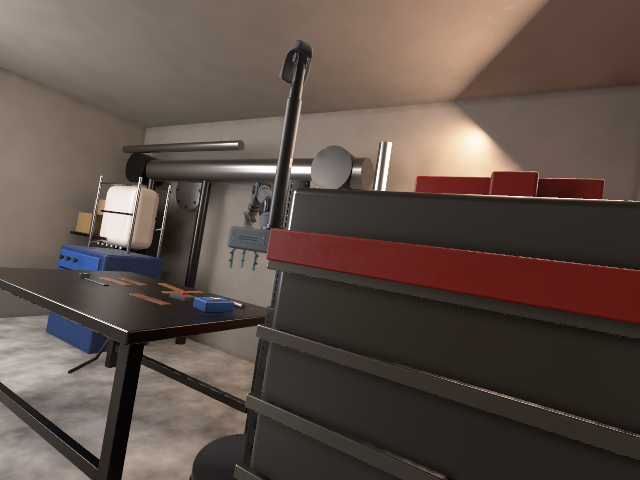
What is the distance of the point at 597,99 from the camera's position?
2.176 m

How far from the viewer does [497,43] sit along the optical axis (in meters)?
1.906

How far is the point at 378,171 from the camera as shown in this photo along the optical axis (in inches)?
99.39

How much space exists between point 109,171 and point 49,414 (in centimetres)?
303.9

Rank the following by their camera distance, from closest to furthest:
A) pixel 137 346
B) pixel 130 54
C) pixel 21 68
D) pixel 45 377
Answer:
1. pixel 137 346
2. pixel 45 377
3. pixel 130 54
4. pixel 21 68

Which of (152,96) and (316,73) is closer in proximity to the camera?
(316,73)

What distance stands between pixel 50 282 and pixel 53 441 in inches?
31.63

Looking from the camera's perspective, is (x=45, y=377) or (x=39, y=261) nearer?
(x=45, y=377)

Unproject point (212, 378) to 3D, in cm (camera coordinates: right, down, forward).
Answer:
(-83.9, 108.1, 275.4)

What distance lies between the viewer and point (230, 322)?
5.356 feet

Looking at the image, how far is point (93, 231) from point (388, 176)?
10.053ft

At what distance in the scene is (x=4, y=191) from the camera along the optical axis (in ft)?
11.057

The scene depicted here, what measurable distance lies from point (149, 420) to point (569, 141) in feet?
9.976

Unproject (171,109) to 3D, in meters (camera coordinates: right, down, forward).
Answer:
(-1.555, -1.366, 3.694)

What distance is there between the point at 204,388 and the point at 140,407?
0.398 meters

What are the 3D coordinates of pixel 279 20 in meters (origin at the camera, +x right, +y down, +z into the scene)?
(-0.228, -1.238, 1.990)

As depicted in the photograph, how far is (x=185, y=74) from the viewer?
2.838m

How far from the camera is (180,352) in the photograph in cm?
324.5

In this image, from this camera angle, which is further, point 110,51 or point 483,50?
point 110,51

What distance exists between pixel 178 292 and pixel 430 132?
2104 millimetres

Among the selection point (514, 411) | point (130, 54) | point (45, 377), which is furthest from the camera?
point (130, 54)

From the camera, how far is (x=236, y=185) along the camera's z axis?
11.853 ft

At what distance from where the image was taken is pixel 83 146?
3.911 metres
